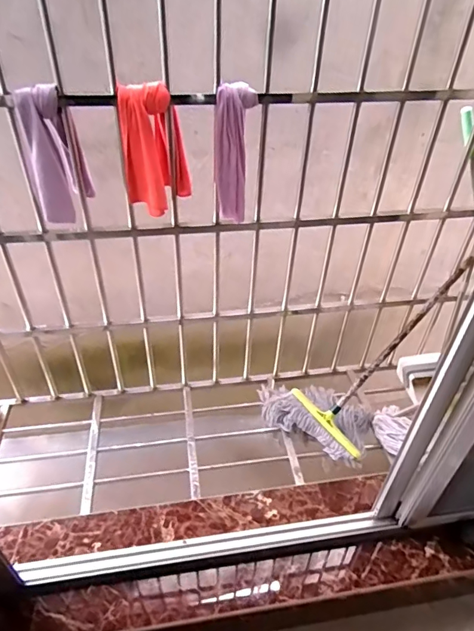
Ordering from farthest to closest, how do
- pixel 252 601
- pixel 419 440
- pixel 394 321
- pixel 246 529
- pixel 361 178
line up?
pixel 361 178
pixel 394 321
pixel 246 529
pixel 252 601
pixel 419 440

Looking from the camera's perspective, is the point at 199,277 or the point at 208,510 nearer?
the point at 208,510

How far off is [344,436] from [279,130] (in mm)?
1306

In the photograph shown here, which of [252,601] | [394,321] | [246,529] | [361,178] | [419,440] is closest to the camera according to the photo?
[419,440]

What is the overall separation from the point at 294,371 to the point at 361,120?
1.15m

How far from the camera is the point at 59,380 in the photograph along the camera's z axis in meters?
2.32

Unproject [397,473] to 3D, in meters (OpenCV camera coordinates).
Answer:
(0.383, 0.379, 1.065)

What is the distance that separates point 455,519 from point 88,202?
1.28 metres

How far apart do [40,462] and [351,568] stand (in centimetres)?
107.8

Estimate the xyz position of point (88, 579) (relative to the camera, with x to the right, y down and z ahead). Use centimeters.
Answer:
(-36.6, 64.9, 109.3)

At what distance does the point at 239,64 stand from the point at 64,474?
69.72 inches

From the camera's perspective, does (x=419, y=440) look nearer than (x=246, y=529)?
Yes

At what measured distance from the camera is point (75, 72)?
64.04 inches

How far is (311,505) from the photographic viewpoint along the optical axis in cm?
123.8

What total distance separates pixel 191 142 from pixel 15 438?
4.706 ft

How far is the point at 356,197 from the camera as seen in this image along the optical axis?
221.5cm

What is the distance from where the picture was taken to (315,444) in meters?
1.63

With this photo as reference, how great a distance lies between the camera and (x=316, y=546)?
115.7 centimetres

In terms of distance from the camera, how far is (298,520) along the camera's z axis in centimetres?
120.1

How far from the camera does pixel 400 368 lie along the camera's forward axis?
1.70m

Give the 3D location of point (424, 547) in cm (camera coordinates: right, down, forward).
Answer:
(49.2, 60.9, 116.7)

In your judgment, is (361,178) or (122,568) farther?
(361,178)

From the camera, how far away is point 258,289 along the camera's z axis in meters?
2.21
